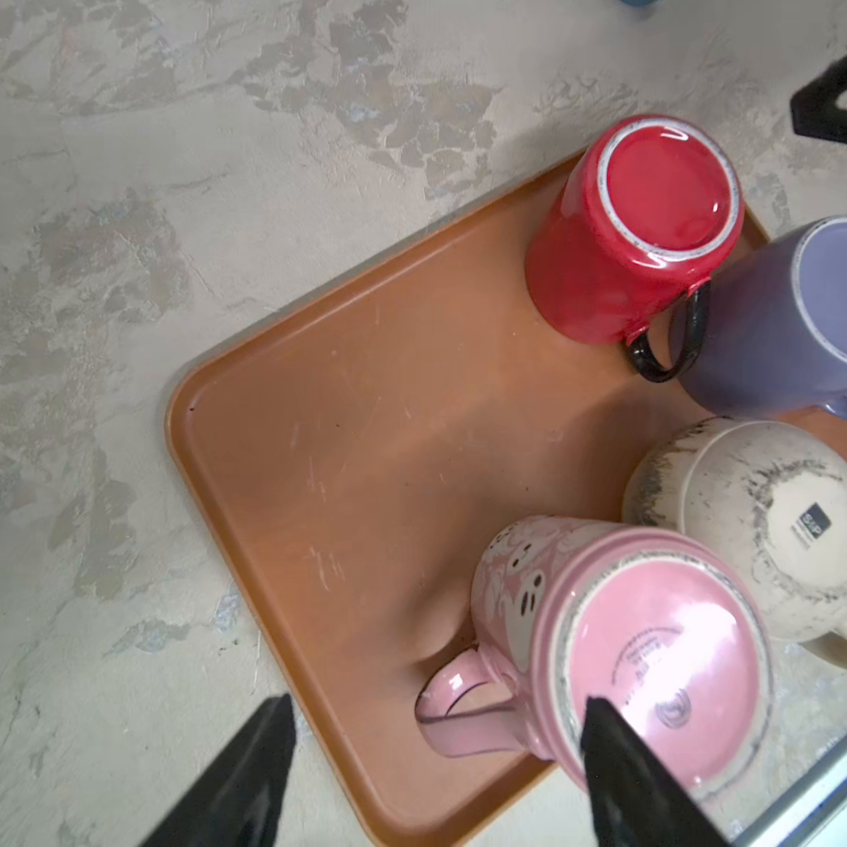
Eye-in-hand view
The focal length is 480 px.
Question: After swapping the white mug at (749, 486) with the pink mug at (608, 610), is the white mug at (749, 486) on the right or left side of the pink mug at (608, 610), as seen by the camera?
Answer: Left

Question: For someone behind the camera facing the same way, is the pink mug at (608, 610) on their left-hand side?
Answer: No

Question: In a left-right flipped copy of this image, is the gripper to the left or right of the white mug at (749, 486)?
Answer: Right

